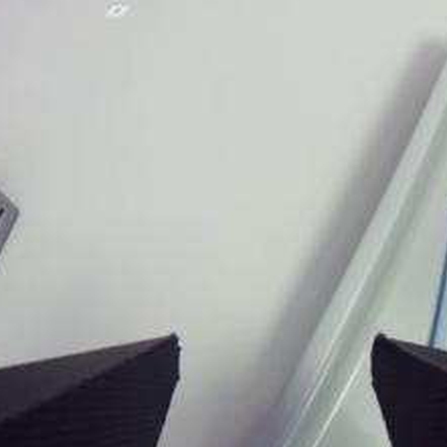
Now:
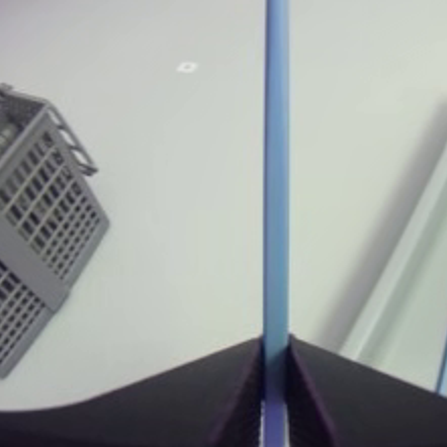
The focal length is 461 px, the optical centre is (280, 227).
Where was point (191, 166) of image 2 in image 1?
[112, 132]
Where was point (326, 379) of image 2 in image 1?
on the gripper
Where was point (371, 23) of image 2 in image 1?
out of view
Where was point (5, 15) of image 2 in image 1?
out of view
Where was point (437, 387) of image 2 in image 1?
hidden
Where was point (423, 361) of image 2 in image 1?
hidden
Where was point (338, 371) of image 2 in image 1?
on the gripper
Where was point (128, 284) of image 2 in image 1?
[39, 286]
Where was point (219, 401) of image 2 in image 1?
on the gripper
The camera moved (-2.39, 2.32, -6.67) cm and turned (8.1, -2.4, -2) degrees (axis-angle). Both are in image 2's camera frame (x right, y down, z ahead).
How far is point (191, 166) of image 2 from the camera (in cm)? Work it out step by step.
In image 1: (112, 132)
Lens distortion: too large to triangulate
Depth ~ 35.3 cm
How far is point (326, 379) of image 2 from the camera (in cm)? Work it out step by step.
In image 1: it moves with the camera, so can't triangulate
Depth ~ 7.1 cm
